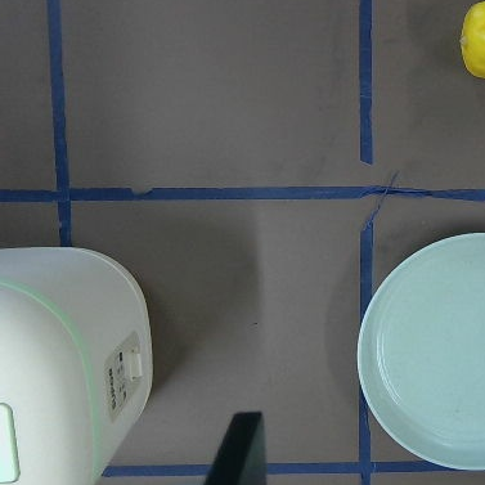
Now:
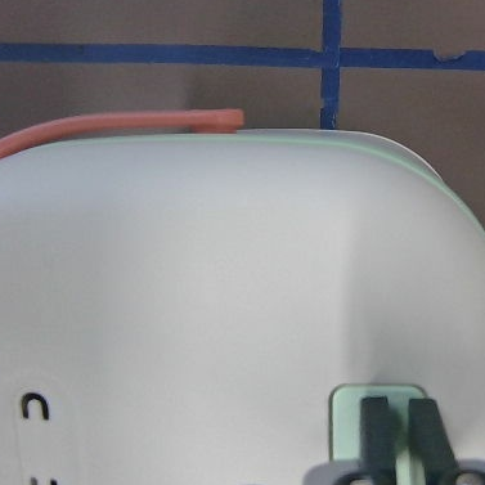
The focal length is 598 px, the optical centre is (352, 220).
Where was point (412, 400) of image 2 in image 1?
moved
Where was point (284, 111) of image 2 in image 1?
[35, 231]
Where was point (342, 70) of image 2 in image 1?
[72, 202]
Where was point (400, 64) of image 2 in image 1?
[110, 198]
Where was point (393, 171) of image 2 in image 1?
[2, 295]
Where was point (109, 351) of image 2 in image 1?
out of view
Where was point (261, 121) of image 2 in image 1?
[19, 238]
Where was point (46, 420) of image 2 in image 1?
out of view
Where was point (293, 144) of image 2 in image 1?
out of view
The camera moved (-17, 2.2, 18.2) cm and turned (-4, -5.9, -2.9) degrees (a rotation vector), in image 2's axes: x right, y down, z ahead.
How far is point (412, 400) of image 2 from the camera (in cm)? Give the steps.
In image 1: it moved, so can't triangulate
Estimated depth ~ 15.3 cm
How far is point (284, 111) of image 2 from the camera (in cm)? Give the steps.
In image 1: (35, 231)
Lens distortion: small
Corrected for the turn = (35, 231) rotated by (4, 5.9, 2.9) degrees = (110, 176)
Parallax in x = 110 - 284 = -174 px
Pixels from centre = 110 - 352 = -242 px
Depth = (focal length * move right - pixels from centre * move ahead) / parallax = (598 * (-17) - (-242) * 18.2) / (-174) = (-10166 - (-4404.4)) / (-174) = -5761.6 / (-174) = 33.1 cm
